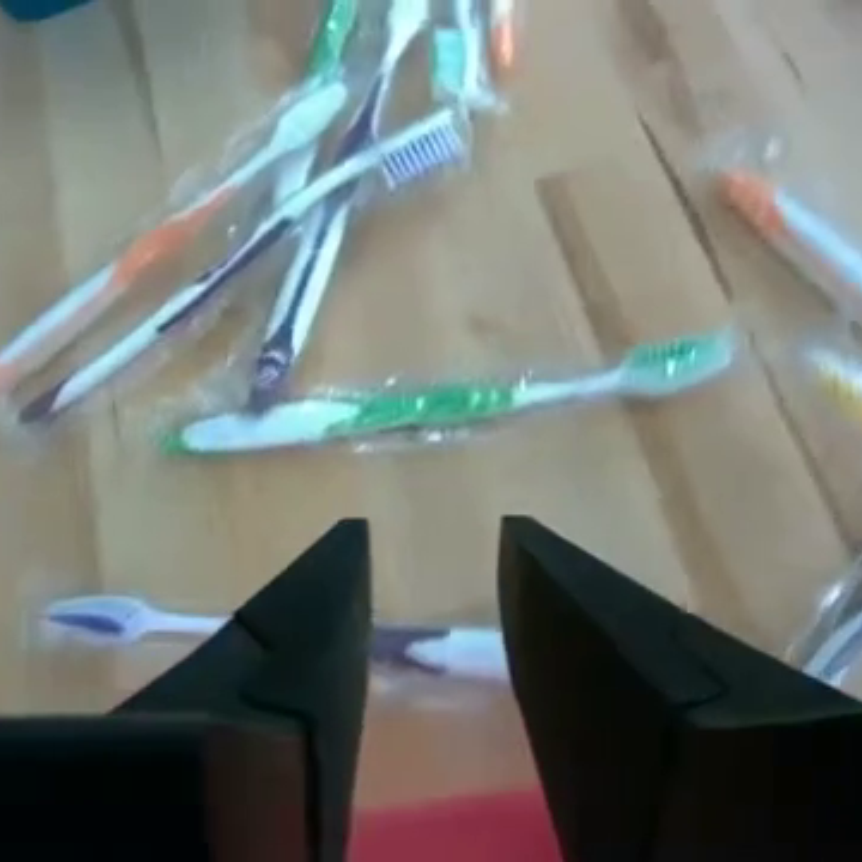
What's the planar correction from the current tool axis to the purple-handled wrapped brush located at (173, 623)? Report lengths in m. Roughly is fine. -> 0.07 m left; 0.09 m down
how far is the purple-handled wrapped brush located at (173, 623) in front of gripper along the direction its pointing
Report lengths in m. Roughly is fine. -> 0.11 m
